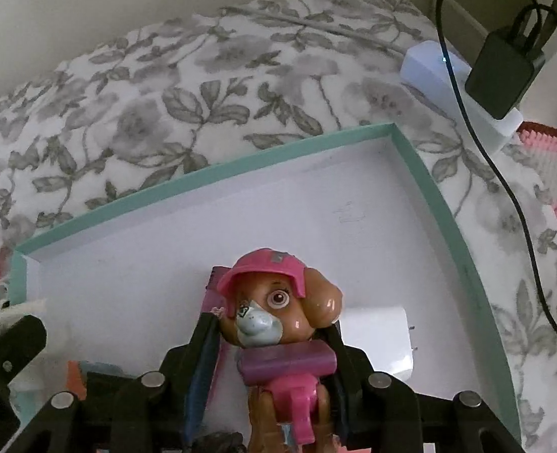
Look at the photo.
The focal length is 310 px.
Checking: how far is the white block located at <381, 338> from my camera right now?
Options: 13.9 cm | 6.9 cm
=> 13.9 cm
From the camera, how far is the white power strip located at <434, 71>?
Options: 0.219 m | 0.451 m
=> 0.219 m
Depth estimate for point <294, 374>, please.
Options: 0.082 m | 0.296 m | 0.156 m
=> 0.082 m
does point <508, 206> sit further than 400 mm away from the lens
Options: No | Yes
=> No
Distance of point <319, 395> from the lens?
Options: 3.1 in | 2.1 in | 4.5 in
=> 3.1 in
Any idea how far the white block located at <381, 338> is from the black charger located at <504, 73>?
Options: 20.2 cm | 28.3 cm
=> 20.2 cm
